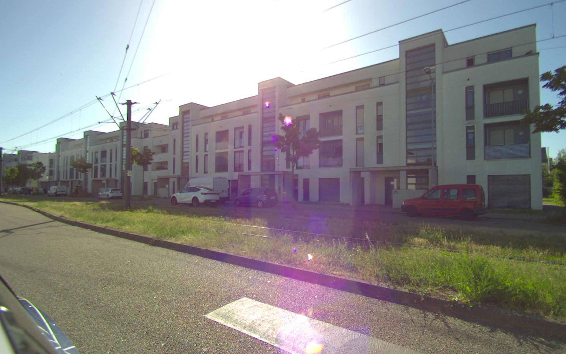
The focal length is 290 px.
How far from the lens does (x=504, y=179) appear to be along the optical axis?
19.6m

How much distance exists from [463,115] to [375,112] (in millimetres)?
6493

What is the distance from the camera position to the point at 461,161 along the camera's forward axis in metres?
21.1

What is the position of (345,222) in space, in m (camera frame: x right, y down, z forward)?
(2.64, 1.78, 11.62)

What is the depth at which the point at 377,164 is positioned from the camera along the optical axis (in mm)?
24878

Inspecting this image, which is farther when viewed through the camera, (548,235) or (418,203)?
(418,203)

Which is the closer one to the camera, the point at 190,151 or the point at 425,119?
the point at 425,119

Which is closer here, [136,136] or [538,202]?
[538,202]

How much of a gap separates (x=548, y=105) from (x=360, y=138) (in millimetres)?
14368

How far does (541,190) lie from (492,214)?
622cm

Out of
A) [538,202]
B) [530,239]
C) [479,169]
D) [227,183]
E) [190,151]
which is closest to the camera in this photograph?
[530,239]

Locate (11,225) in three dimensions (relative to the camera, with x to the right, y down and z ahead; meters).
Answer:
(-9.96, 1.80, 10.97)

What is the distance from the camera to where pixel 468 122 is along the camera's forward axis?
2092cm

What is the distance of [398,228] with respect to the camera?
30.9 ft

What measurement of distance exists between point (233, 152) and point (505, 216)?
27497mm

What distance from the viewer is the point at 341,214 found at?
15.7 metres

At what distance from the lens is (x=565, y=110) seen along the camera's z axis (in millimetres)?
11684

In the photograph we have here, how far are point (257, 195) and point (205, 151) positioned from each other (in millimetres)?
18932

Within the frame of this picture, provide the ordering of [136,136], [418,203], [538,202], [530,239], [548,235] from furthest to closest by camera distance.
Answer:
[136,136] > [538,202] > [418,203] > [548,235] > [530,239]

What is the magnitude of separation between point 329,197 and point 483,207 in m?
14.6

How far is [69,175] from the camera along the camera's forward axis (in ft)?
222

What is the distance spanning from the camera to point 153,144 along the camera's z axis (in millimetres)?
50808

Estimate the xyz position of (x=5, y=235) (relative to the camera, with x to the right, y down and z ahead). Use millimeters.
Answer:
(-8118, 1714, 8733)
